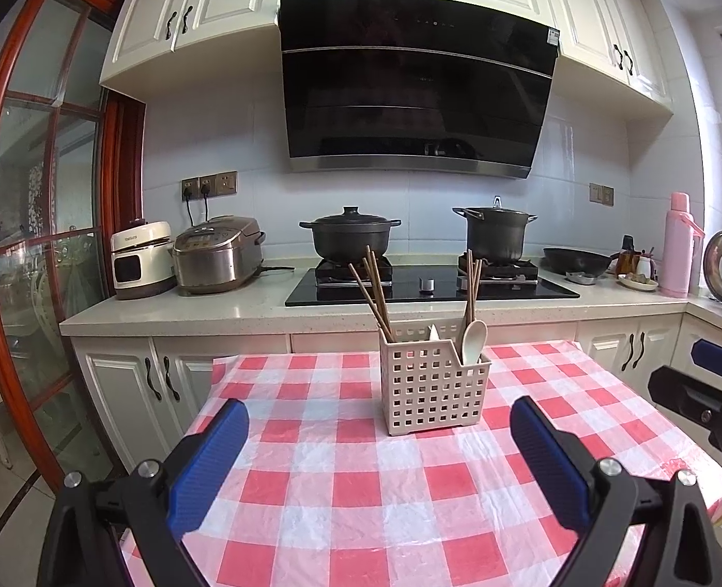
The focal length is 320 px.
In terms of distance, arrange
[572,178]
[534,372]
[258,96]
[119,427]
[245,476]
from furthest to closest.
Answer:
[572,178], [258,96], [119,427], [534,372], [245,476]

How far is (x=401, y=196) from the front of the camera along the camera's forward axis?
1.192 metres

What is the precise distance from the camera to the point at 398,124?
0.961m

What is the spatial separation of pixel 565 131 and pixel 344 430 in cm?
151.0

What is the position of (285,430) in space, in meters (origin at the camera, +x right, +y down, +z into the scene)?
(-0.116, 0.203, 0.439)

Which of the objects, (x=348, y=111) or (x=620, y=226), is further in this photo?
(x=620, y=226)

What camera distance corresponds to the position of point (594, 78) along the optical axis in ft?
2.789

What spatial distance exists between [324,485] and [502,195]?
1.246m

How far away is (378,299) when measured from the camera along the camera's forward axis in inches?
17.86

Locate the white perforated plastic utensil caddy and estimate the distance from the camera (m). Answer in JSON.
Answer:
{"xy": [435, 388], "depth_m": 0.405}

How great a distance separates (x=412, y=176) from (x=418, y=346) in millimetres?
951

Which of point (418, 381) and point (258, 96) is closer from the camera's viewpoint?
point (418, 381)

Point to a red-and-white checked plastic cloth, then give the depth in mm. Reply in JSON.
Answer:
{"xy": [361, 494], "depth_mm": 316}

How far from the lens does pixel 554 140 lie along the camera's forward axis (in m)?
1.125

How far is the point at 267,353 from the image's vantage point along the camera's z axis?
704mm

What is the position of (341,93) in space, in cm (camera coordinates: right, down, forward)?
(-7.1, -64.0, 87.6)

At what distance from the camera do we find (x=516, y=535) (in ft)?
0.754

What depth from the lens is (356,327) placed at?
26.50 inches

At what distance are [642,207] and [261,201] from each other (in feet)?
5.926

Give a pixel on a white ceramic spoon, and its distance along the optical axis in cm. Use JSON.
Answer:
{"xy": [473, 342], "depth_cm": 42.9}
